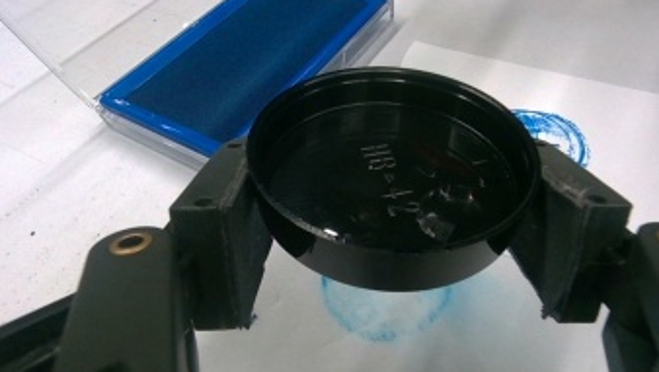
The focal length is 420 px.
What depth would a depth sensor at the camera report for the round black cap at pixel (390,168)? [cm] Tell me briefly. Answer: Looking through the camera, the round black cap at pixel (390,168) is about 10.1 centimetres away.
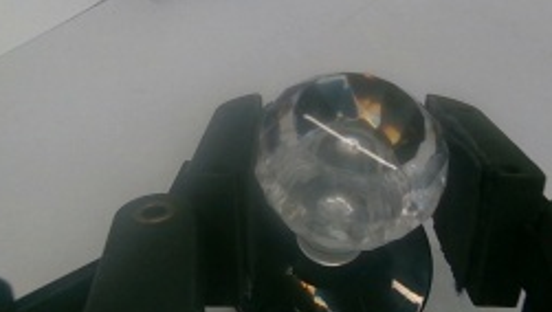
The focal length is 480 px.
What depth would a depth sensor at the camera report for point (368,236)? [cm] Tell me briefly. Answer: Looking through the camera, point (368,236) is about 7.7 centimetres away.
